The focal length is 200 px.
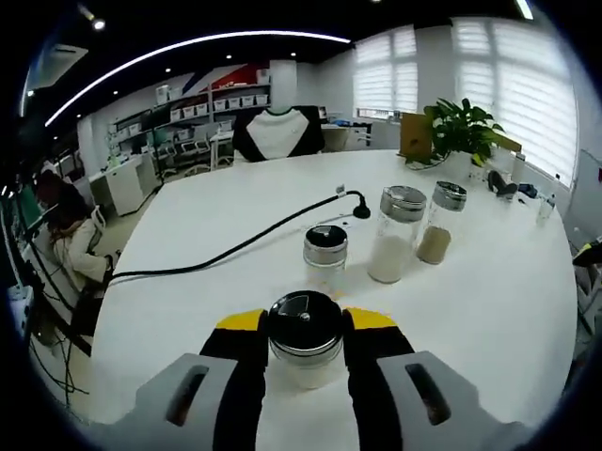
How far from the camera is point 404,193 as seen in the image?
0.20 meters

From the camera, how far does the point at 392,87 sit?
8.061ft

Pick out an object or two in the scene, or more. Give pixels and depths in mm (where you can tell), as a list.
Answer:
- white table [226, 216]: 416 mm
- potted plant [456, 132]: 569 mm
- small seasoning bottle [303, 338]: 91 mm
- black cable [235, 249]
- seated person [65, 235]

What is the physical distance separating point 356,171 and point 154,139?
330.6 cm

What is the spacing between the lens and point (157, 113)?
6.991ft

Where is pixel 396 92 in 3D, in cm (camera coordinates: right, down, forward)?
(142.4, -210.2, 243.2)

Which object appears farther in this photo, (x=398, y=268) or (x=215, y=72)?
(x=215, y=72)

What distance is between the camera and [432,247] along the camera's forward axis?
26.1 cm

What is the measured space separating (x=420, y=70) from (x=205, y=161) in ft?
13.88

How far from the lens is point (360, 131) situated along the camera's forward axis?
282.1cm

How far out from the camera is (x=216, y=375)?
4.6cm

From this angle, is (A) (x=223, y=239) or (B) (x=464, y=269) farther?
(A) (x=223, y=239)

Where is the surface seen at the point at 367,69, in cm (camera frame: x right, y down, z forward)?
(112.5, -291.8, 277.2)

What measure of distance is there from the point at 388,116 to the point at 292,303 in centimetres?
350.7

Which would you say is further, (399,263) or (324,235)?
(399,263)

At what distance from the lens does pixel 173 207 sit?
477 mm

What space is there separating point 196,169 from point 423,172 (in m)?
3.93

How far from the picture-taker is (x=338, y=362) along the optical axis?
0.524 feet
